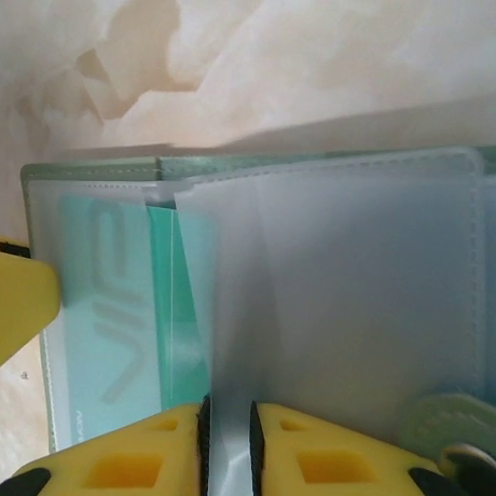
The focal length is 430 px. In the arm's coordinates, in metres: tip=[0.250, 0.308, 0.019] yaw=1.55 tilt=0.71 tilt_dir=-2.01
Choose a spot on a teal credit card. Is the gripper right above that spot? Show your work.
Teal credit card: at (137, 347)
Going straight down, the gripper lands at: (230, 423)
Gap right in the image ≈ -0.030 m
Gap up in the image ≈ 0.010 m
Image right, in the arm's axes = (cos(yaw), sin(yaw)) = (cos(1.55), sin(1.55)) = (0.021, 1.000)
Image up, in the arm's axes = (-sin(yaw), cos(yaw)) = (-1.000, 0.021)
Move = gap right * image right + gap up * image up = -0.030 * (0.021, 1.000) + 0.010 * (-1.000, 0.021) = (-0.011, -0.030) m
New position = tip + move = (0.250, 0.308) + (-0.011, -0.030) = (0.239, 0.278) m
Distance to move = sqrt((-0.011)^2 + (-0.030)^2) = 0.032 m
Lined up (within 0.02 m)? 0.032 >= 0.02, so no
